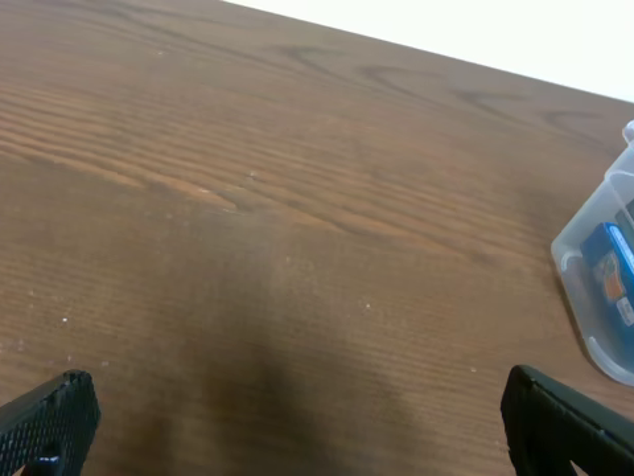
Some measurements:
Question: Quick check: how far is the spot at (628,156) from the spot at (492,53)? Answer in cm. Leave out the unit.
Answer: 32.5

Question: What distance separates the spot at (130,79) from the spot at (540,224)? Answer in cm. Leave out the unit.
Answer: 35.0

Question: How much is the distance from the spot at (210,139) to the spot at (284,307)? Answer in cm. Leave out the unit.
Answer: 15.3

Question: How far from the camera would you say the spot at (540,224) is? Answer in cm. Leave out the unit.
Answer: 33.9

